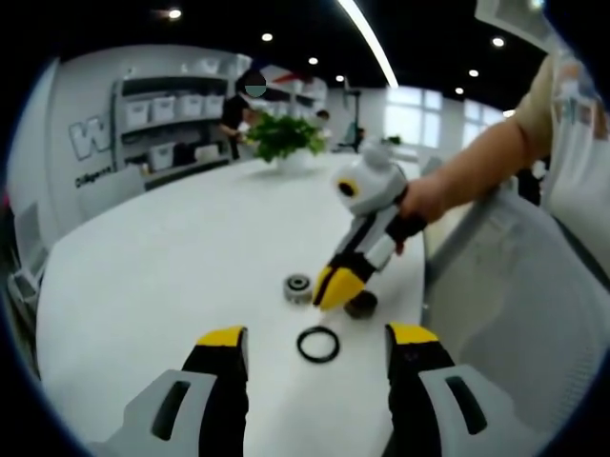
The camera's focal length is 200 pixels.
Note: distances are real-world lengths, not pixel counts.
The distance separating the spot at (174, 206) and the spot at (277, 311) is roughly 0.58 m.
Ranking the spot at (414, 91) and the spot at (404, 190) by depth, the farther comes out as the spot at (414, 91).
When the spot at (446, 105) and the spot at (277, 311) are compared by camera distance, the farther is the spot at (446, 105).
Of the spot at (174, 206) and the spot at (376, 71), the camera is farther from the spot at (376, 71).
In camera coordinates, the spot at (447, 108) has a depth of 3.35 m.
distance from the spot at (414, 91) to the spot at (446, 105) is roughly 0.86 m
